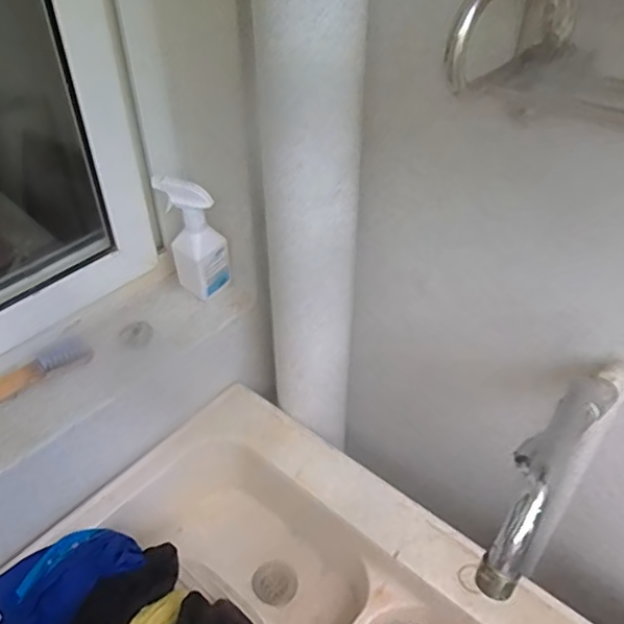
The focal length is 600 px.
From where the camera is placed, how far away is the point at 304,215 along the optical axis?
26.41 inches

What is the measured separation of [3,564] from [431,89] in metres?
0.77

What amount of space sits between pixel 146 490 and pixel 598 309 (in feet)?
1.97

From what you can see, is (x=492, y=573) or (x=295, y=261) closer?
(x=492, y=573)

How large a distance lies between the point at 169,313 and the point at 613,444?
0.59 meters

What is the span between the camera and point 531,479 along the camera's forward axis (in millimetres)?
395

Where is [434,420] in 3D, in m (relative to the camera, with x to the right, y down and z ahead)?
(0.173, 0.156, 0.898)

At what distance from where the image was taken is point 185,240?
836 mm

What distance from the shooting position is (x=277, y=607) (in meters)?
0.83

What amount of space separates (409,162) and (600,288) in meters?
0.23

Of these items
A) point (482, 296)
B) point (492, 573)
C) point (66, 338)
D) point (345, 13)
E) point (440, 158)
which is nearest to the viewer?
point (492, 573)

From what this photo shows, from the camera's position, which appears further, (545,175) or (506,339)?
(506,339)

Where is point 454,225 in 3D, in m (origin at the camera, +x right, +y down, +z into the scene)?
(0.156, -0.097, 0.701)

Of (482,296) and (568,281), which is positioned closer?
(568,281)

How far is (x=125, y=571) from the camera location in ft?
2.35

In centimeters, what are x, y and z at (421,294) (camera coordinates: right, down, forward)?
(13.7, -2.2, 79.8)

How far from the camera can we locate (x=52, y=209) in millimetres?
1132

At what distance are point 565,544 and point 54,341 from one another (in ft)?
2.40

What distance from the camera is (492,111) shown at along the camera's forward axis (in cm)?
59.0

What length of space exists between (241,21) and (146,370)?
1.482ft

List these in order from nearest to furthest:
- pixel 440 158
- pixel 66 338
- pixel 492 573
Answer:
1. pixel 492 573
2. pixel 440 158
3. pixel 66 338

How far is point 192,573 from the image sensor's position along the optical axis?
85.0 cm

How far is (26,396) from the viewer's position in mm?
761
